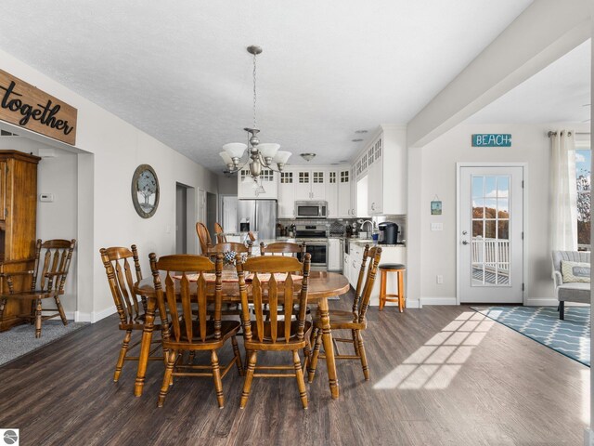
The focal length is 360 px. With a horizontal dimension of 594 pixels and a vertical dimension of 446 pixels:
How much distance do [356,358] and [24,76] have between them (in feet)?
12.3

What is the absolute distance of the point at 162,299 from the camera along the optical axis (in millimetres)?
2258

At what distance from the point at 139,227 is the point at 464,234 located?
15.7 feet

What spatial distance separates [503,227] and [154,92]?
16.1 feet

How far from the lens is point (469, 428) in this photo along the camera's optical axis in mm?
2043

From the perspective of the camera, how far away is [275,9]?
2367 millimetres

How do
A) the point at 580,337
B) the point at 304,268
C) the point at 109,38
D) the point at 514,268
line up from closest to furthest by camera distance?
the point at 304,268 → the point at 109,38 → the point at 580,337 → the point at 514,268

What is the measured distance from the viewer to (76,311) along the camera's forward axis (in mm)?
4262

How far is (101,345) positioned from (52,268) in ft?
4.64

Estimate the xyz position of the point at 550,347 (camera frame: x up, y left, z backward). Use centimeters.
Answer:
(-118, -239, -335)

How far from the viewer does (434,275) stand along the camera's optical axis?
17.1ft

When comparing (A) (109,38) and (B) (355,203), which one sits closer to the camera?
(A) (109,38)

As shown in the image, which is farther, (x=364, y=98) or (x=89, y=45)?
(x=364, y=98)

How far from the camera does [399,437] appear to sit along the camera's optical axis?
6.44 ft

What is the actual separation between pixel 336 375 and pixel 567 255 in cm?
404

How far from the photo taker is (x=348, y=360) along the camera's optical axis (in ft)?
9.97

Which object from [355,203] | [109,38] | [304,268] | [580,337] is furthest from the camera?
[355,203]

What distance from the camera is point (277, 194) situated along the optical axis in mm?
8039

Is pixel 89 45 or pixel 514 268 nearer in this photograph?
pixel 89 45

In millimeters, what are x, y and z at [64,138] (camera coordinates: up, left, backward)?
(863, 2388, -3650)

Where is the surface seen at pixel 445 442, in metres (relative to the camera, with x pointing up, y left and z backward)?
(-1.18, -0.80, -1.91)

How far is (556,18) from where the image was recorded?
6.91 feet

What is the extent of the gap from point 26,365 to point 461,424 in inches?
129
